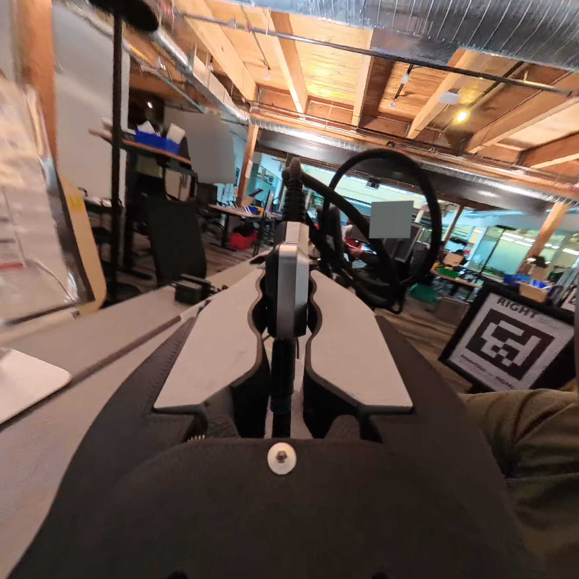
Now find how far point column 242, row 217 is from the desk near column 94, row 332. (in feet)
about 14.5 ft
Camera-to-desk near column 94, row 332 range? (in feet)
about 1.8 ft
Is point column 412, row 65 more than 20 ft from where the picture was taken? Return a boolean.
false
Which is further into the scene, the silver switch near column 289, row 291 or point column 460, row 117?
point column 460, row 117
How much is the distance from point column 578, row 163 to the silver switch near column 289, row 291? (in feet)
about 24.7 ft
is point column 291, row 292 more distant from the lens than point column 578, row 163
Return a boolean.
false
